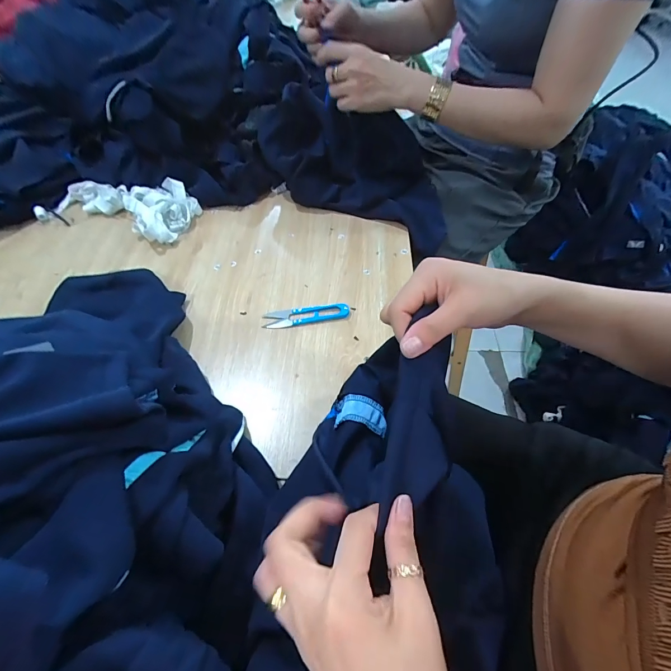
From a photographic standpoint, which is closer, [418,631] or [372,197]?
[418,631]

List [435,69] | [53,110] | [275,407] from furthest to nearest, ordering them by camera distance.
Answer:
[435,69] > [53,110] > [275,407]

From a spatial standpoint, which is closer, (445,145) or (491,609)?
(491,609)

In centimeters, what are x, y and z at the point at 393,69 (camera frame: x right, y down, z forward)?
(8.2, -37.4, 48.5)

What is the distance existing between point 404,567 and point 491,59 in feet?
2.228

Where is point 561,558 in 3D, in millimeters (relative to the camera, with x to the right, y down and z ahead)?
(197, 194, 300)

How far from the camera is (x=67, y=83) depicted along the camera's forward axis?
648 millimetres

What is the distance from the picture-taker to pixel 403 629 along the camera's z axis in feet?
0.548

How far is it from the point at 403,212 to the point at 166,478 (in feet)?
1.689

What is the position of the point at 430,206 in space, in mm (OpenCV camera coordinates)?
(164, -223, 593)

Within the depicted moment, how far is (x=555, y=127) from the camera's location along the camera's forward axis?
483mm

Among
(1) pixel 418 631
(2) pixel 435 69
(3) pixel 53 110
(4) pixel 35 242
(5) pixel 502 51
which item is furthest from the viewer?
(2) pixel 435 69

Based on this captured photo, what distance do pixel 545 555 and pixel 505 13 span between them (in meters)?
0.657

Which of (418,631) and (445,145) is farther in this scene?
(445,145)

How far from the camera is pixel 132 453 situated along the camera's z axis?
24.0 cm

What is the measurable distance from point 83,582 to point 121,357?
0.181 metres

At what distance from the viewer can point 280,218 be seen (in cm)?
60.9

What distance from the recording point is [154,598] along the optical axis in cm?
23.1

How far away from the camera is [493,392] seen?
1259 millimetres

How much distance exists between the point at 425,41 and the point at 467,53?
0.291 meters

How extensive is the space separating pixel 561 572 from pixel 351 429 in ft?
0.698

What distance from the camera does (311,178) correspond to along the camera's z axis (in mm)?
614

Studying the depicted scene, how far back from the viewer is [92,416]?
0.212m
